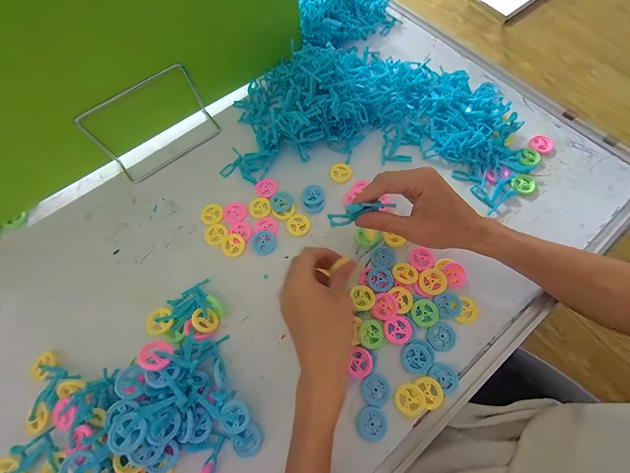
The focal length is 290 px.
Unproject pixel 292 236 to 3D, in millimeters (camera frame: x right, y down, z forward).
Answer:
(-28, 0, 367)

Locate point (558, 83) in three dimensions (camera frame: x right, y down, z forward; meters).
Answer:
(0.900, -0.565, 1.056)

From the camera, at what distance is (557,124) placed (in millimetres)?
415

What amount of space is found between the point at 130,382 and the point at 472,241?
1.166 ft

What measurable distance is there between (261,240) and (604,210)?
43.9 centimetres

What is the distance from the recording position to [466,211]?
0.26m

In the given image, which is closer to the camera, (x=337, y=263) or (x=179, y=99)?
(x=337, y=263)

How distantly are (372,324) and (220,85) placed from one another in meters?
0.44

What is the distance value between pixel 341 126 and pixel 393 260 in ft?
0.65

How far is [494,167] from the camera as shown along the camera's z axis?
385 millimetres

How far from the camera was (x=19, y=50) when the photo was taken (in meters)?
0.37

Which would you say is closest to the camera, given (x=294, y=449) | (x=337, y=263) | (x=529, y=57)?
(x=294, y=449)

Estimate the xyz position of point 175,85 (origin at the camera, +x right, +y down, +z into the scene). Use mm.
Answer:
(-202, -218, 415)

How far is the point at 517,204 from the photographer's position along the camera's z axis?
372 mm

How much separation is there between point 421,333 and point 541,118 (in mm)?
370

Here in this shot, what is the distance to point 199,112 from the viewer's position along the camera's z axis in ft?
1.46

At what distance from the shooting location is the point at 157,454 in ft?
0.86

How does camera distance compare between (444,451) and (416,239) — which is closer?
(416,239)

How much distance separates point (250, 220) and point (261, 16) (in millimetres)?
302

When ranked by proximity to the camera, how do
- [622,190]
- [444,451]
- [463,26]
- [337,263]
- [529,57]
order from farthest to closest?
[463,26] > [529,57] > [622,190] > [444,451] > [337,263]

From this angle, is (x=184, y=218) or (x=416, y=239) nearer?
(x=416, y=239)

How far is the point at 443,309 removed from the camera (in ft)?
1.06

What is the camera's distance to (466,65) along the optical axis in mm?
468
